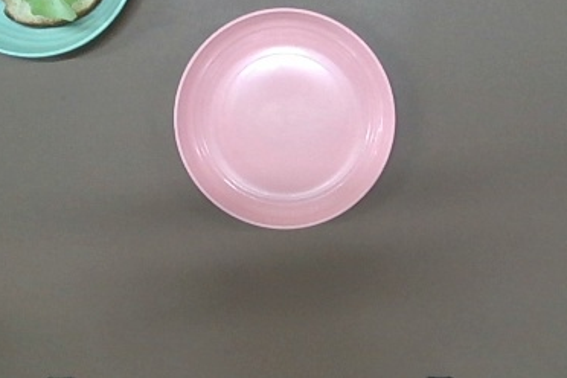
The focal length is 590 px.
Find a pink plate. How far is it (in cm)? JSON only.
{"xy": [282, 115], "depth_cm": 54.7}
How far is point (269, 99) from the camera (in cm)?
54.5
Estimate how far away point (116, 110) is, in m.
0.56
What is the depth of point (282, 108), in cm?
54.6
